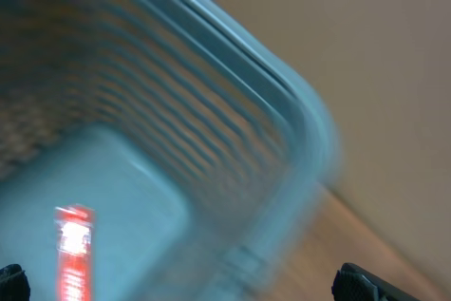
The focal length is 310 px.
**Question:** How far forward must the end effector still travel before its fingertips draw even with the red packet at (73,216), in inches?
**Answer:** ~10.5 in.

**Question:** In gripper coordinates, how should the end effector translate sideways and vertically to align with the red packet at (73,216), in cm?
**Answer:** Left 14.4 cm and down 16.0 cm.

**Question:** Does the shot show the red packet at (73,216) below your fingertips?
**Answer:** No.

